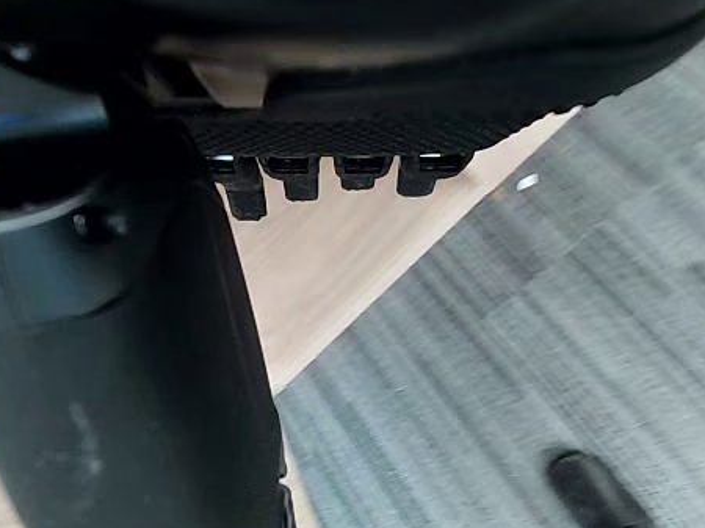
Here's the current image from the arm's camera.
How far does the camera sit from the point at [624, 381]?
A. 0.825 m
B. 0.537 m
B
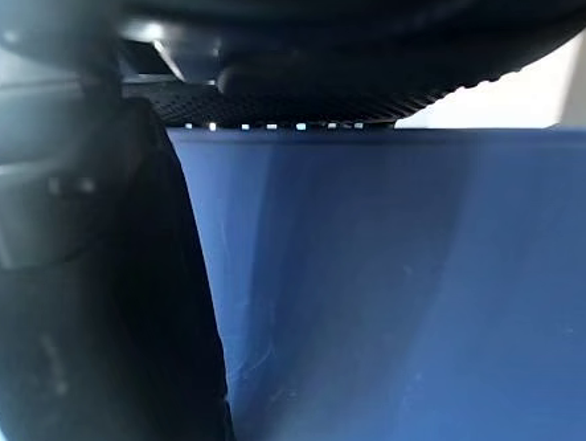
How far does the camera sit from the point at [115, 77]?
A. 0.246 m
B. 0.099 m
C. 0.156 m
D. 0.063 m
D
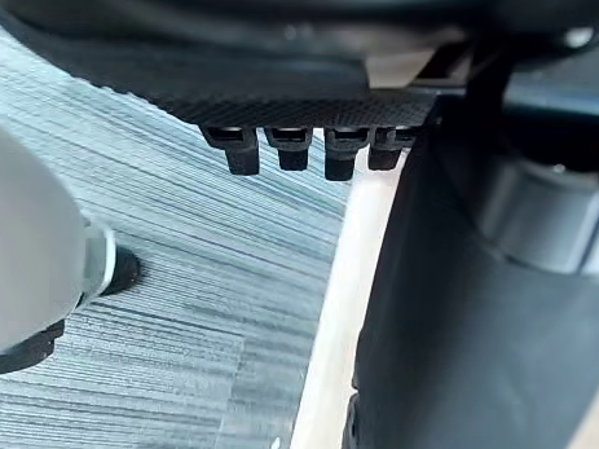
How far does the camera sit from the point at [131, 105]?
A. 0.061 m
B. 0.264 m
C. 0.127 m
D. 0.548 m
D
